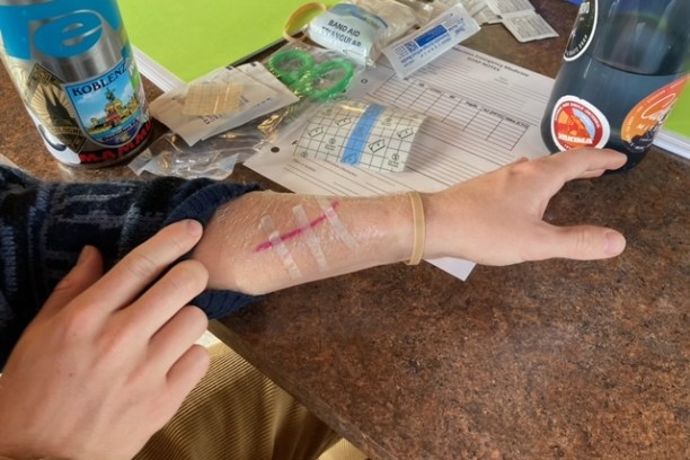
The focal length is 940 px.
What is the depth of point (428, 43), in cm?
85.4
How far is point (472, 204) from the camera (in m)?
0.673
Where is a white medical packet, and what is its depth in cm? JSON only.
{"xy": [249, 107], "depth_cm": 78.5}
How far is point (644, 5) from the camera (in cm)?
71.0
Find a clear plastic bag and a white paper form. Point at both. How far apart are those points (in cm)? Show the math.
Clear plastic bag: at (198, 155), depth ≈ 76.8 cm
White paper form: at (449, 136), depth ≈ 78.2 cm
Offset across the image ≈ 20.6 cm
Depth offset = 78.2 - 76.8 = 1.4 cm
Straight-line distance = sqrt(offset across the image^2 + depth offset^2) = sqrt(20.6^2 + 1.4^2) = 20.6 cm
